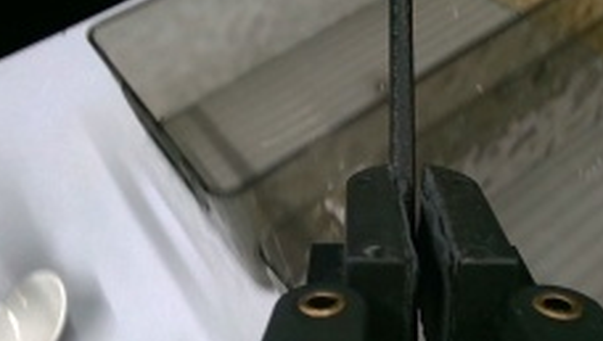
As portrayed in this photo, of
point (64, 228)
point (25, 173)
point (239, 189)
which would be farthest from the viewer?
point (25, 173)

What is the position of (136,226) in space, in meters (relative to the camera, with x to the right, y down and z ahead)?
(-0.088, 0.030, 0.317)

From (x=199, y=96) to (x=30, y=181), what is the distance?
0.11 metres

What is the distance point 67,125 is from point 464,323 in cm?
35.9

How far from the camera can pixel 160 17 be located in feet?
1.08

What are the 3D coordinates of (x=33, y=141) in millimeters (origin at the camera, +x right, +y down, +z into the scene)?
(-170, -19, 380)

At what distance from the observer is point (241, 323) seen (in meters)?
0.27

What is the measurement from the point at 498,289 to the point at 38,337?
0.824 ft

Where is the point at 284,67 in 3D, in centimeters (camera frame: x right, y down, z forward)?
(-1.0, -6.7, 37.7)

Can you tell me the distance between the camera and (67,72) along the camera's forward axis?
42.4 cm

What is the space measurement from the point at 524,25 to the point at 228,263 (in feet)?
0.59

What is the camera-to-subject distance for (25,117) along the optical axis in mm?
398

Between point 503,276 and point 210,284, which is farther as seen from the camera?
point 210,284

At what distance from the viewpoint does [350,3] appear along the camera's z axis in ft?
1.29

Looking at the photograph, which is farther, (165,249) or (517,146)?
(165,249)

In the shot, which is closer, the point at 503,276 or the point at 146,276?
the point at 503,276

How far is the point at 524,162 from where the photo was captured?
11.05 inches

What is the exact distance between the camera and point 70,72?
0.42 metres

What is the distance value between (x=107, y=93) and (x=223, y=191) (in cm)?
21.7

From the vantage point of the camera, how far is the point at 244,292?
0.28m

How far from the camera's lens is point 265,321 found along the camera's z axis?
10.37 inches

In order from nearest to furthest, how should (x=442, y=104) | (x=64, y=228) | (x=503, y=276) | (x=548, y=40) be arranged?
(x=503, y=276), (x=442, y=104), (x=548, y=40), (x=64, y=228)
